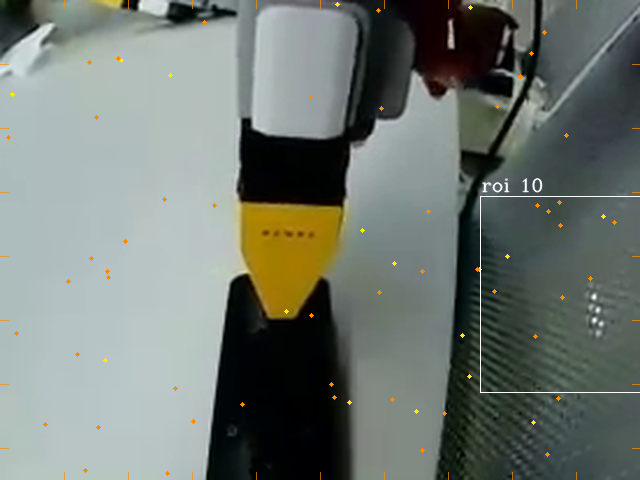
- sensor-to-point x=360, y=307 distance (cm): 19
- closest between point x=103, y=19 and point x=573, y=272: point x=573, y=272
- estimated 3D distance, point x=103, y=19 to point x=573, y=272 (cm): 61
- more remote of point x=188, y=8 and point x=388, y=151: point x=188, y=8
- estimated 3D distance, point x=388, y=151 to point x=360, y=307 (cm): 13
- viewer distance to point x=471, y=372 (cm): 17
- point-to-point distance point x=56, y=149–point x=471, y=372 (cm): 28
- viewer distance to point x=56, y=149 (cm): 29
